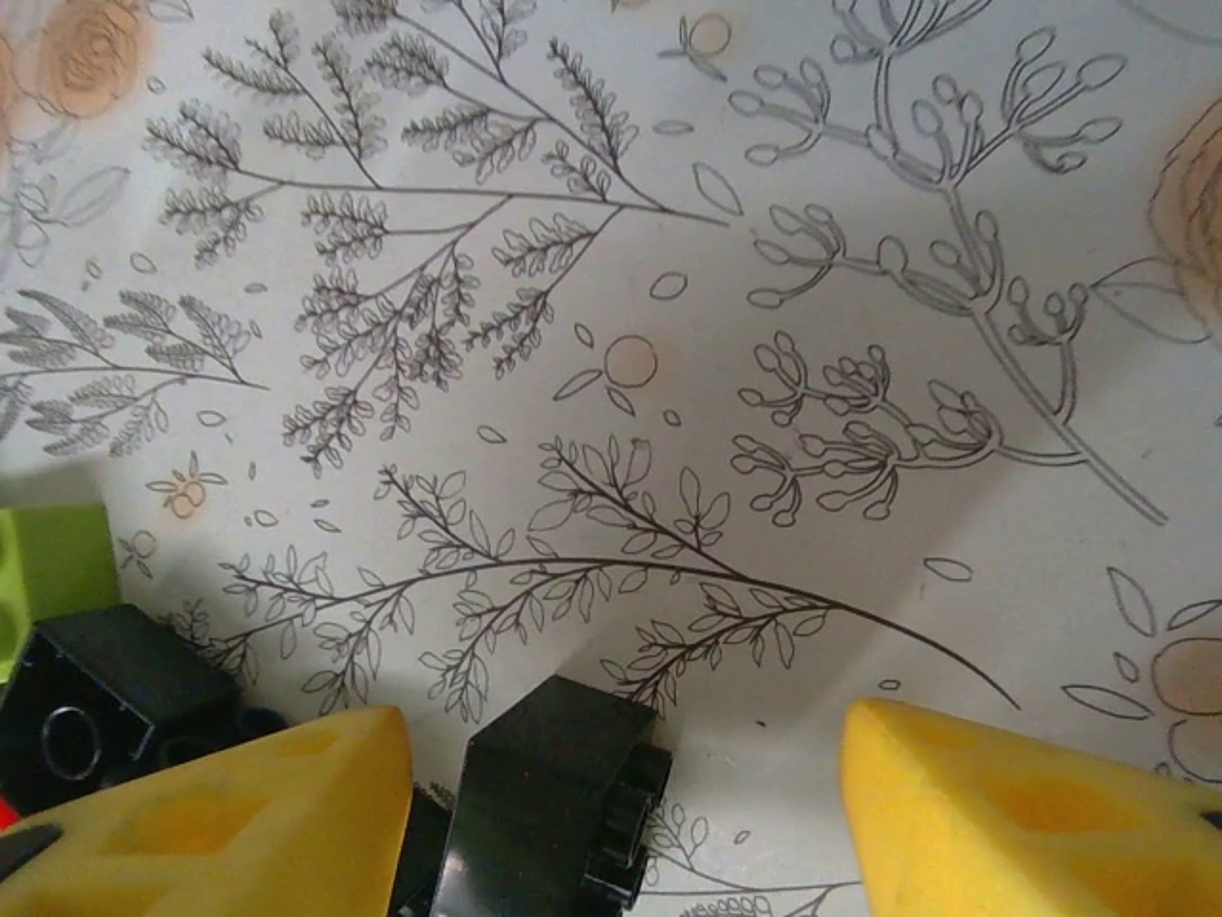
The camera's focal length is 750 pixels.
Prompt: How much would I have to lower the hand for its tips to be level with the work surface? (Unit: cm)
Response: 3.0cm

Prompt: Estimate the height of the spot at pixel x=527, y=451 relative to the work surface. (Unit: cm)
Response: 0.0cm

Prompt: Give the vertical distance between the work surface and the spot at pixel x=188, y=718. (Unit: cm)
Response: 1.8cm

